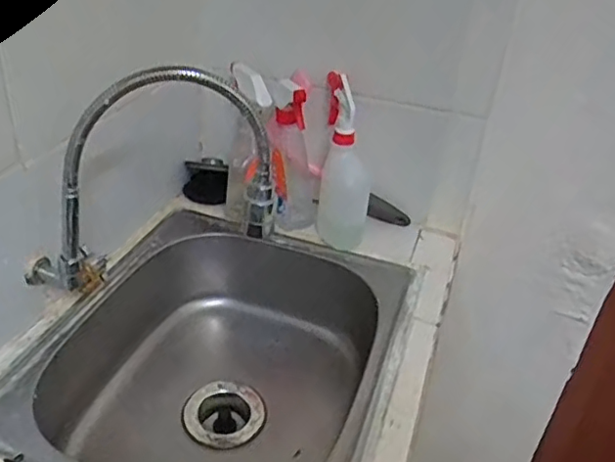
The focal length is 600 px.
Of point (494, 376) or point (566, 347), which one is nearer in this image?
point (566, 347)

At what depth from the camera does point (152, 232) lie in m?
0.91

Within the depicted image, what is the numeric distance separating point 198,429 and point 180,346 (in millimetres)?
199

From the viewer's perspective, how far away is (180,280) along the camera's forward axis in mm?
940

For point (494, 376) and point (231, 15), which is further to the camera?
point (494, 376)

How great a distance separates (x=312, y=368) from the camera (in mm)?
939

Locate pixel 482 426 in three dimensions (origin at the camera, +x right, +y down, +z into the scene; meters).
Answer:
(0.350, 0.390, 1.205)

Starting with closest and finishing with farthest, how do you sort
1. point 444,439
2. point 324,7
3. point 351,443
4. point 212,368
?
point 351,443 < point 324,7 < point 212,368 < point 444,439

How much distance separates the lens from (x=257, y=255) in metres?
0.92

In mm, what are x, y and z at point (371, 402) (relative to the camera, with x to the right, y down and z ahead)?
(71, 191, 668)

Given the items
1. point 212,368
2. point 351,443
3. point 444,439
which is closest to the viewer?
point 351,443

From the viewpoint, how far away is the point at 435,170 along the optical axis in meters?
0.93

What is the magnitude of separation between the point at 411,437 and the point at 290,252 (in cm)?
35.2

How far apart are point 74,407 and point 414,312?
45.9cm

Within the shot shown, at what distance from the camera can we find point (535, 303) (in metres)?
0.99

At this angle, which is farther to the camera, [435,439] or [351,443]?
[435,439]

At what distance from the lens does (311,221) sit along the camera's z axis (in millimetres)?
933

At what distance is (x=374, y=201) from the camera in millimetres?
953

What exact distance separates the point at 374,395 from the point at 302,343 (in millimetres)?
272

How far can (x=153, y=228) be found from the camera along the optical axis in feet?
3.00

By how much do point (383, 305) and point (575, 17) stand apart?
16.15 inches

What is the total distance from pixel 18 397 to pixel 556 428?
4.020ft

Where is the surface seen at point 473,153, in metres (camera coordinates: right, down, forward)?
(0.249, -0.117, 0.902)
